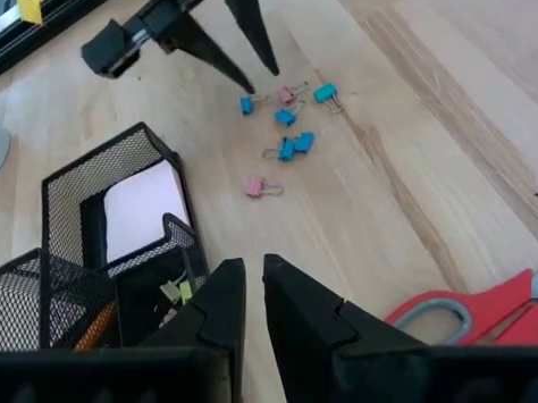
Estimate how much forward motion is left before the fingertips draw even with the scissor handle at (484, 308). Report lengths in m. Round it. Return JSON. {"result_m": 0.05}
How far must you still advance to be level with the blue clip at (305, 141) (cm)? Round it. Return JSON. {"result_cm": 17}
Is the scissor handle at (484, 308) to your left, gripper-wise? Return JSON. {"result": false}
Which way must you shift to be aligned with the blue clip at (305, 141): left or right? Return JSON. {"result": "right"}
